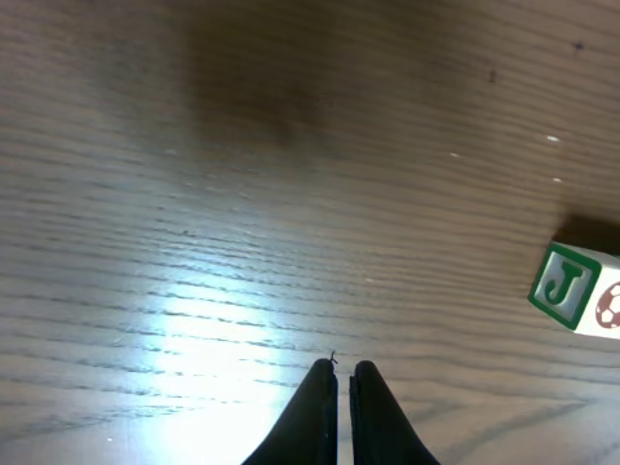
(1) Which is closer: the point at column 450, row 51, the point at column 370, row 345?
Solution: the point at column 450, row 51
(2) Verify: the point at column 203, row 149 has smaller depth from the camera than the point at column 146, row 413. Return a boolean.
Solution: true
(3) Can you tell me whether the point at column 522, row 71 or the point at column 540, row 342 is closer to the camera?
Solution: the point at column 522, row 71
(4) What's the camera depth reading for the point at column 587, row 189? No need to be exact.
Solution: 17 cm
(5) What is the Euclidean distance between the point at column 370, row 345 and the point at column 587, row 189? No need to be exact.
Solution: 12 cm
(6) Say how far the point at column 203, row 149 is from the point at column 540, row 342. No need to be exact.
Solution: 17 cm
